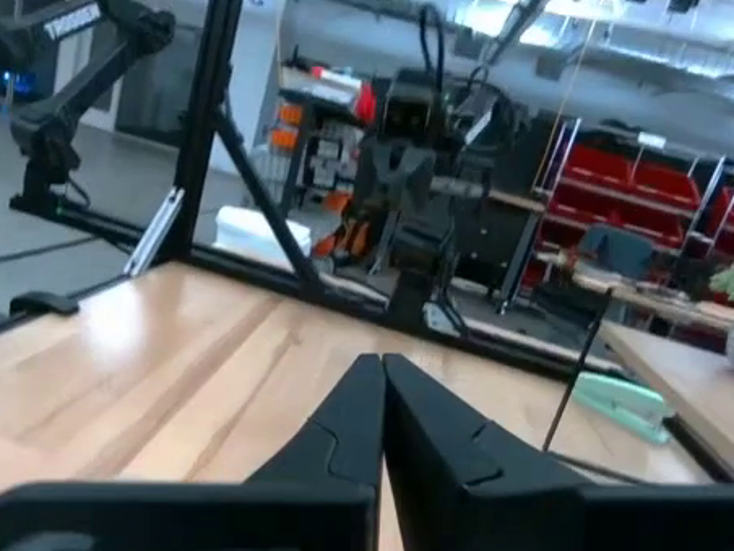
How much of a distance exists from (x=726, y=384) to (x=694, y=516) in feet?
1.49

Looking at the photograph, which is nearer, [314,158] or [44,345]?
[44,345]

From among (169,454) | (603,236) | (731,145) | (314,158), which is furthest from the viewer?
(731,145)

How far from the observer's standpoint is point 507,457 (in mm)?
64

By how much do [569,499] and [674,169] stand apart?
4.37 m

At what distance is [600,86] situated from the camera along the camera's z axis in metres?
4.24

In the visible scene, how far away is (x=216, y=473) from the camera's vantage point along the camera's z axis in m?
0.36

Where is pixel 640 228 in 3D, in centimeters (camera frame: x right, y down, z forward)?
(190.6, -32.8, 381.4)

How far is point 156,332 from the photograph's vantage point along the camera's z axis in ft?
1.75

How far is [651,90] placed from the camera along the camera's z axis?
13.775 ft

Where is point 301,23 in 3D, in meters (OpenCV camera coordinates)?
(-0.538, -2.038, 4.235)

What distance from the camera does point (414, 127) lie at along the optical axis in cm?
52.2

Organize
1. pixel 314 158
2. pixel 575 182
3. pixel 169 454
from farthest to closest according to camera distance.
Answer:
pixel 575 182 → pixel 314 158 → pixel 169 454

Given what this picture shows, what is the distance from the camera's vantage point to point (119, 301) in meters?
0.58

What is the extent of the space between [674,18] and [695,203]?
1.41 m

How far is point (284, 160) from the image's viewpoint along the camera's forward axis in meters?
2.57

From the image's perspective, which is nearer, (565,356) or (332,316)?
(332,316)

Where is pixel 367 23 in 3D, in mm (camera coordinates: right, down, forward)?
(-1, -2004, 4208)

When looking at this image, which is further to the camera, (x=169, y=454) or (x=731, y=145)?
(x=731, y=145)

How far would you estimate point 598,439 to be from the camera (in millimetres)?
605

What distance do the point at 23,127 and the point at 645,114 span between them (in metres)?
4.50

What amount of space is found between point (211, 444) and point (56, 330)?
8.30 inches

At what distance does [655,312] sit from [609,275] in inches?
15.95
